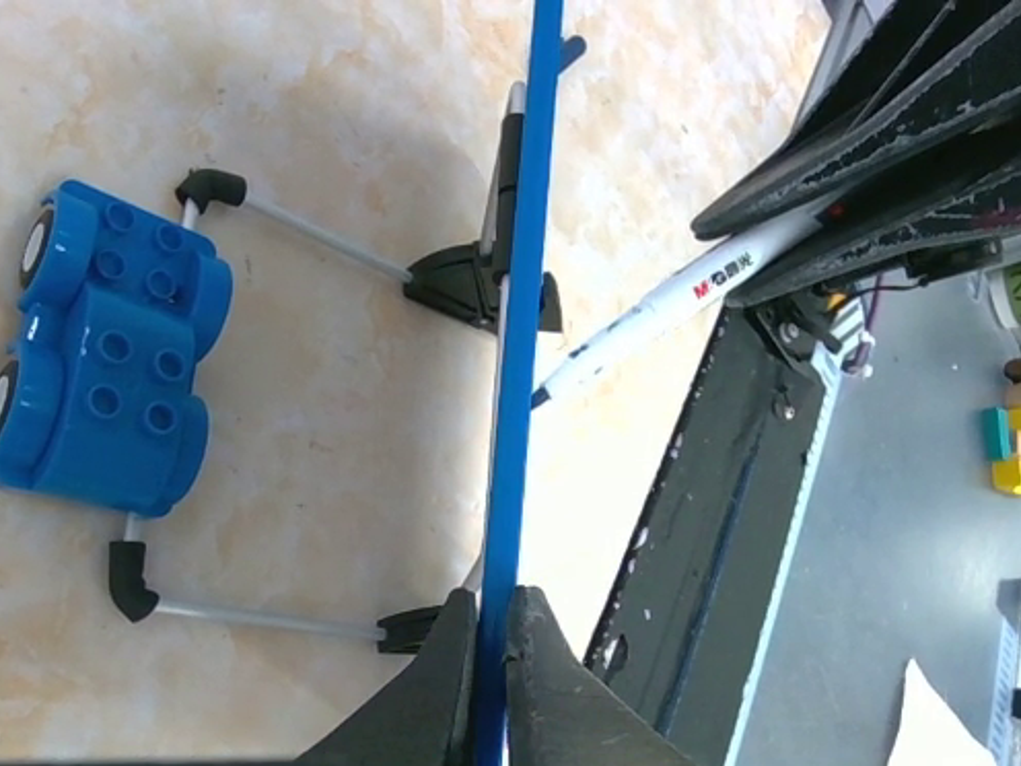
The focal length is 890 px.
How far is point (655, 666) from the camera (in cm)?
45.7
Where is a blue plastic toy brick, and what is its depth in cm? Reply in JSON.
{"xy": [97, 416], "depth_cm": 23.8}
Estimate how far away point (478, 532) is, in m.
0.386
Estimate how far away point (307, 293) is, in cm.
34.0
